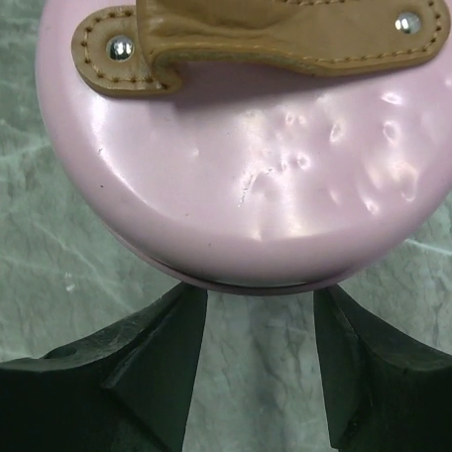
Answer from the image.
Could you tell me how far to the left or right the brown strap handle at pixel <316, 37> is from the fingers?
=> 1.5 cm right
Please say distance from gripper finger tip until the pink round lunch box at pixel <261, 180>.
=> 7.8 cm
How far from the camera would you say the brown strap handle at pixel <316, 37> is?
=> 8.0 cm
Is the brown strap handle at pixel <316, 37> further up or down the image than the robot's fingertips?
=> up
